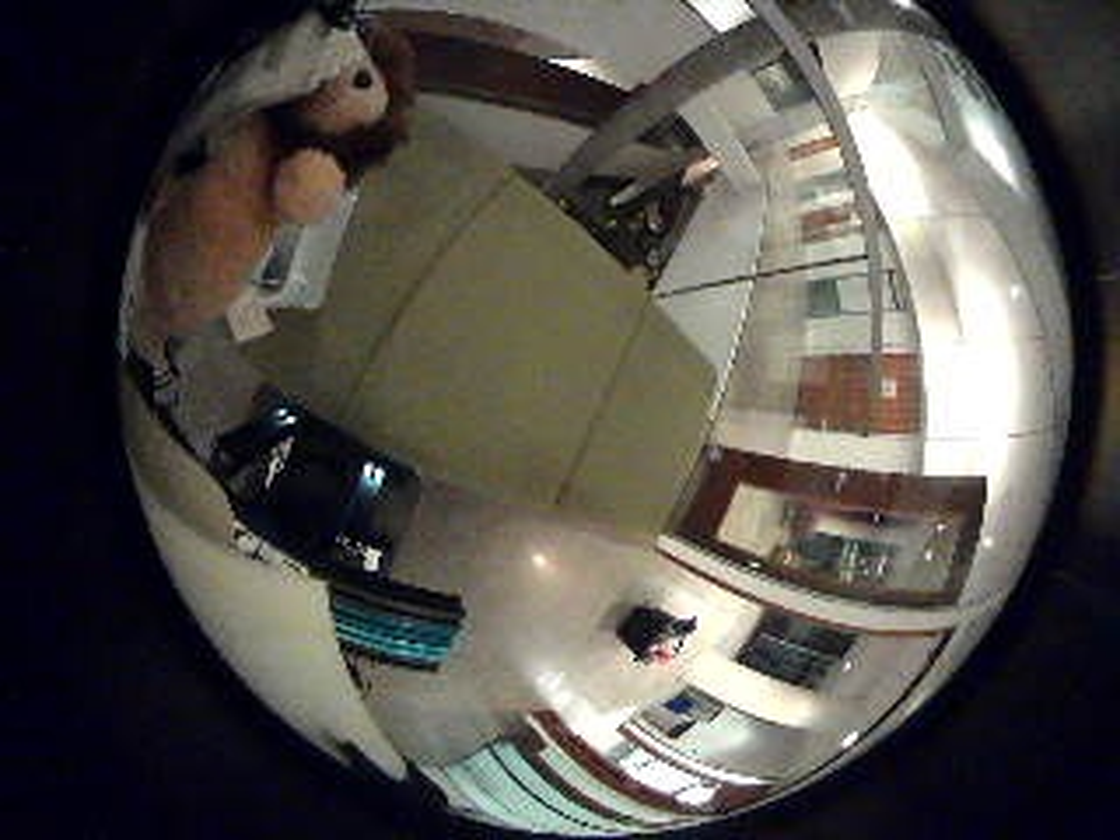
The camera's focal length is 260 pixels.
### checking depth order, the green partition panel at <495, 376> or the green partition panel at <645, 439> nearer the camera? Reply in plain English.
I'd say the green partition panel at <495, 376>.

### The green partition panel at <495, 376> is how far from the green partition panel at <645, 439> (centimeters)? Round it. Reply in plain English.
roughly 55 centimetres

